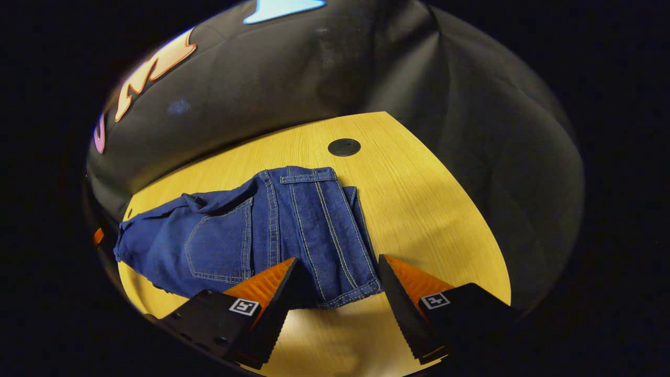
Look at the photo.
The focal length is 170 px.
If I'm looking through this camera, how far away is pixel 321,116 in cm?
33.6
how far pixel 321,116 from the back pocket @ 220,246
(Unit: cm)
33.6
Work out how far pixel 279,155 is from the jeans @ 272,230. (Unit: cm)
16.2
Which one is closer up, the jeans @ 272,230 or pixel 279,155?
jeans @ 272,230
